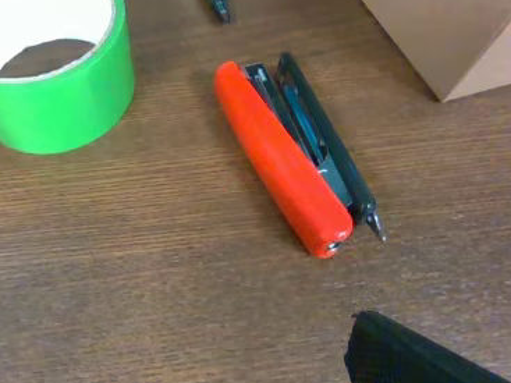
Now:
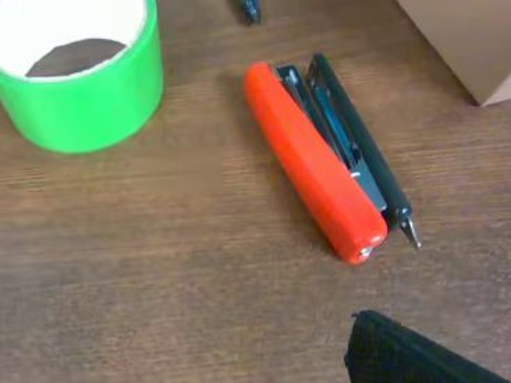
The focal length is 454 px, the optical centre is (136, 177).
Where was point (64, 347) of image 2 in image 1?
[37, 350]
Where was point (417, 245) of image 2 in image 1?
[382, 239]
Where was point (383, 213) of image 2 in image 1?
[349, 209]
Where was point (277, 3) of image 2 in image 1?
[246, 3]
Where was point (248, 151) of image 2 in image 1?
[219, 149]
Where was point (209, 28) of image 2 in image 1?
[180, 28]
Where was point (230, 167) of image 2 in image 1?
[201, 166]
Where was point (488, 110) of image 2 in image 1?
[448, 106]
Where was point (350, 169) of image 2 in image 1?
[317, 166]
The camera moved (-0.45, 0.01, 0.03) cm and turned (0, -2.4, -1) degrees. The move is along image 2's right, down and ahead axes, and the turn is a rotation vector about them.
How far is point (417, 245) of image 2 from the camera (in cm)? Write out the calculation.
Same point in image 1: (382, 239)
Lens distortion: small
Without the rotation = (382, 239) rotated by (0, 2.4, 1) degrees = (406, 245)
Parallax in x = 406 - 417 = -11 px
Pixels from centre = 406 - 136 = 270 px
Depth = (focal length * move right - pixels from centre * move ahead) / parallax = (454 * (-0.45) - 270 * 0.03) / (-11) = (-204.3 - 8.1) / (-11) = -212.4 / (-11) = 19.3 cm
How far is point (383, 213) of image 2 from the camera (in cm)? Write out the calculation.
Same point in image 1: (349, 209)
Lens distortion: small
Without the rotation = (349, 209) rotated by (0, 2.4, 1) degrees = (372, 214)
Parallax in x = 372 - 383 = -11 px
Pixels from centre = 372 - 136 = 236 px
Depth = (focal length * move right - pixels from centre * move ahead) / parallax = (454 * (-0.45) - 236 * 0.03) / (-11) = (-204.3 - 7.08) / (-11) = -211.38 / (-11) = 19.2 cm
